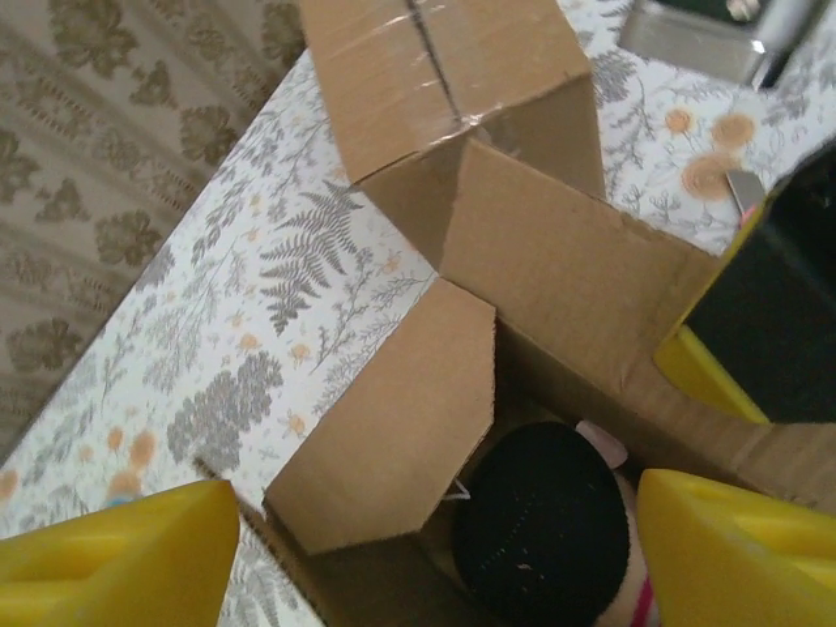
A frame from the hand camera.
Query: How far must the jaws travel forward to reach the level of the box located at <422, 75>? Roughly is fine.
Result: about 24 cm
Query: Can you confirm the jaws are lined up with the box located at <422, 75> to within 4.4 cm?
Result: nope
